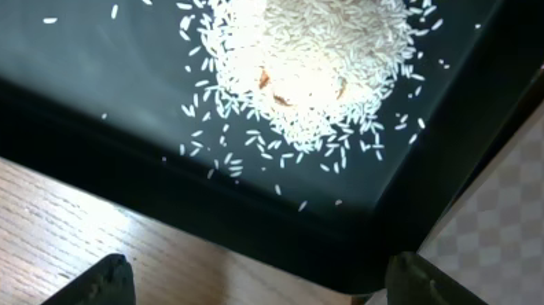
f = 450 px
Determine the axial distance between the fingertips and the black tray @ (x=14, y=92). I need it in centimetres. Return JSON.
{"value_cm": 13.6}
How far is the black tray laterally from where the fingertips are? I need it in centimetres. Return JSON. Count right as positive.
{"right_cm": -12.2}
